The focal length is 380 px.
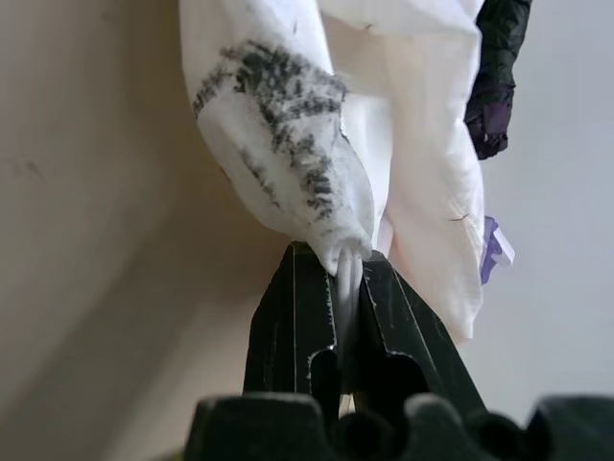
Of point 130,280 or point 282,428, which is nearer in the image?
point 282,428

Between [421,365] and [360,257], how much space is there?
0.070 feet

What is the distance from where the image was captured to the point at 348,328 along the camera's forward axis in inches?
2.62

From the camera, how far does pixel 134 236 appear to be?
8.2 cm

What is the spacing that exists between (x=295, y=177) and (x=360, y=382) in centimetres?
3.7

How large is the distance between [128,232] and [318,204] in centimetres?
4.4

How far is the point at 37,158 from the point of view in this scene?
6.7 centimetres

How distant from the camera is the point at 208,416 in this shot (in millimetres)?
50

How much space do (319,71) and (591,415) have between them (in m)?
0.063

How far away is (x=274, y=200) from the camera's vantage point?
0.218ft

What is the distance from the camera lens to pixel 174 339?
91 millimetres

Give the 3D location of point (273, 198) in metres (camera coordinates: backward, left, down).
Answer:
(-0.066, 0.006, -0.006)

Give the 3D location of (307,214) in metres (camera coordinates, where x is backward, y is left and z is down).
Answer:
(-0.065, 0.000, -0.003)

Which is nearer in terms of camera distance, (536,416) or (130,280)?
(536,416)

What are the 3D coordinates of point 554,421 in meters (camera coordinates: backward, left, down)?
(-0.049, -0.032, 0.025)

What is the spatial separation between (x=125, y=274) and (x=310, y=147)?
50 millimetres

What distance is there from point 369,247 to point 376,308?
0.039ft

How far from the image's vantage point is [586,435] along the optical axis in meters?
0.050

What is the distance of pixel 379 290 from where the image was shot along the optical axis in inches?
2.65

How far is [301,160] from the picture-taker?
0.062 metres
